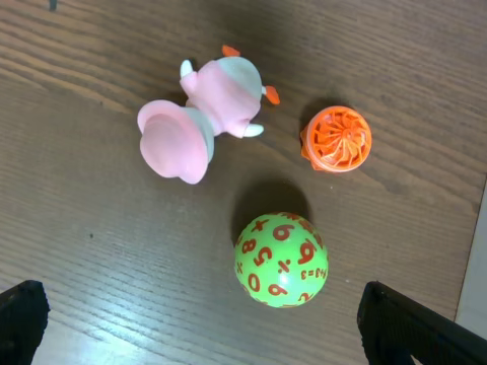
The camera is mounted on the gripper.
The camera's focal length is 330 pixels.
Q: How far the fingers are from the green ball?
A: 5.0 inches.
